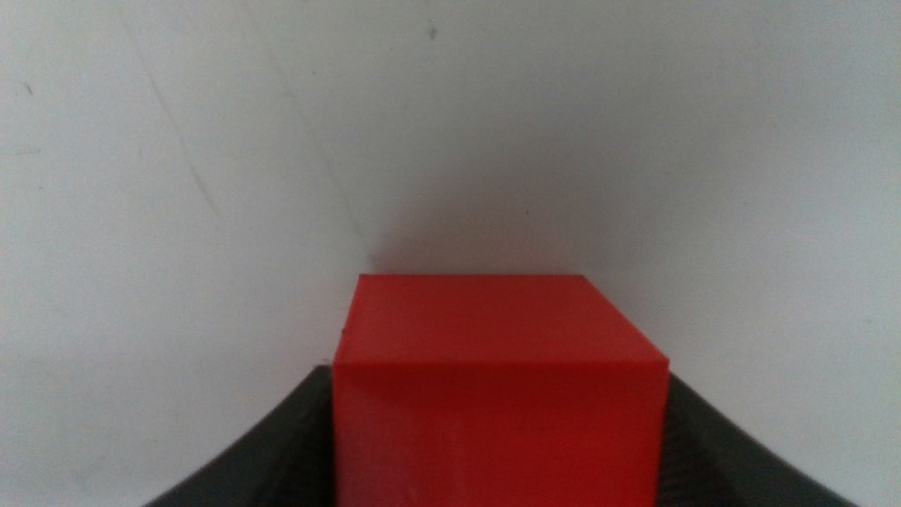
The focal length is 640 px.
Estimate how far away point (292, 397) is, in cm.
10.2
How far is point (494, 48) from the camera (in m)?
0.13
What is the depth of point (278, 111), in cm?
13.2
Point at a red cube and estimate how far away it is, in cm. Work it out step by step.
Pixel: (501, 378)
Opposite edges: (334, 390), (666, 390)
Size in the image = 666 - 334 = 332 px
True size ~ 5.3 cm
Distance = focal length * true size / size in the image = 640 * 5.3 / 332 = 10.2 cm
